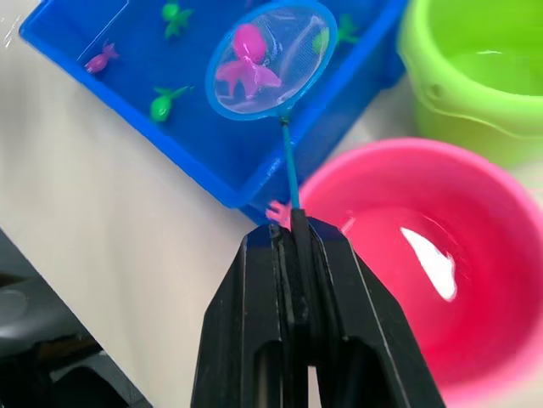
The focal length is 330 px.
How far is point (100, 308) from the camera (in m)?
0.29
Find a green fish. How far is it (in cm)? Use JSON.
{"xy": [174, 14], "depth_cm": 34.2}
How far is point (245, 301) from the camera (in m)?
0.06
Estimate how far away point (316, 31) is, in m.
0.17
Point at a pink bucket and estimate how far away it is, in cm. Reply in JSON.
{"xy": [444, 225], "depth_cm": 20.3}
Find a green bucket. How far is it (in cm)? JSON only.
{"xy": [472, 54], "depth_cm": 23.9}
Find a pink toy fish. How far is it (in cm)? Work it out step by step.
Position in the image: (255, 76)
Endpoints: (215, 75), (264, 53)
Apparent size = √((264 - 215)² + (75 - 53)²) = 54 px
Physical size ≈ 2.9 cm
Distance from the camera = focal length × physical size / apparent size = 330 × 2.9 / 54 = 17.7 cm
